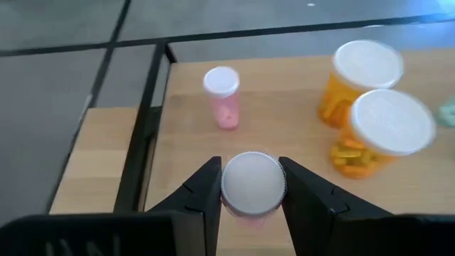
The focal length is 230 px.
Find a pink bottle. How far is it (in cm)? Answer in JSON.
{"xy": [222, 81], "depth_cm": 17.9}
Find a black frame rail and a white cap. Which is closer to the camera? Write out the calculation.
Black frame rail: at (147, 117), depth ≈ 20.5 cm
White cap: at (392, 121), depth ≈ 14.4 cm
Comparison: 14.4 < 20.5
Closer to the camera: white cap
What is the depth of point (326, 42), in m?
1.605
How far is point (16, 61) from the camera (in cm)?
186.2
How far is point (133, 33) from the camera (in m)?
1.872
